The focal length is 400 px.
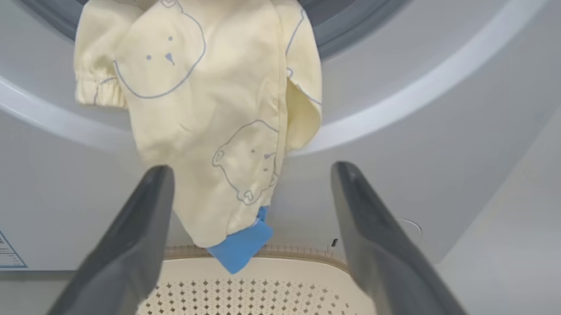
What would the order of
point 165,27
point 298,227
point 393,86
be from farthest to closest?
point 298,227 → point 393,86 → point 165,27

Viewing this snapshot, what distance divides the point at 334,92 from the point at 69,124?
0.196 metres

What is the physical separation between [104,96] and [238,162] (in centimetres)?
8.4

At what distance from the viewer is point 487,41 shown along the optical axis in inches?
9.95

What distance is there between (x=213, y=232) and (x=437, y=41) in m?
0.184

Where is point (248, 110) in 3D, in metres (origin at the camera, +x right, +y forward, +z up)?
(-0.017, 0.219, 0.026)

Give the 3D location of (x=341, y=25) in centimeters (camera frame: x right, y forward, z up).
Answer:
(3.7, 24.5, 8.0)

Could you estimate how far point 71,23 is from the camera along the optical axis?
24.4 cm

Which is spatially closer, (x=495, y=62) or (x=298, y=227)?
(x=495, y=62)

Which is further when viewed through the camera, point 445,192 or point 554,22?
point 445,192

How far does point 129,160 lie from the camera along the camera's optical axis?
32.1 centimetres

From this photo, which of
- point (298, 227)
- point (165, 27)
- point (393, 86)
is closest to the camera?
point (165, 27)

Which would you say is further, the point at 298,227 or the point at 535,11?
the point at 298,227

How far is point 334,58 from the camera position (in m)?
0.265

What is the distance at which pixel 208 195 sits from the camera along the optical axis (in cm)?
23.5

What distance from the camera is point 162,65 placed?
0.661ft

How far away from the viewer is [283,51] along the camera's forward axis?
21.9 centimetres

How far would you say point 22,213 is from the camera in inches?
14.00

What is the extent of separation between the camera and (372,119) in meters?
0.292

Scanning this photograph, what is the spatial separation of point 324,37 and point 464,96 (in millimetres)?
103

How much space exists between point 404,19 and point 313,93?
0.247ft

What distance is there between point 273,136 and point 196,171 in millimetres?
48

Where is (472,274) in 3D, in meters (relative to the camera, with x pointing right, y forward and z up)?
(0.280, 0.622, -0.170)
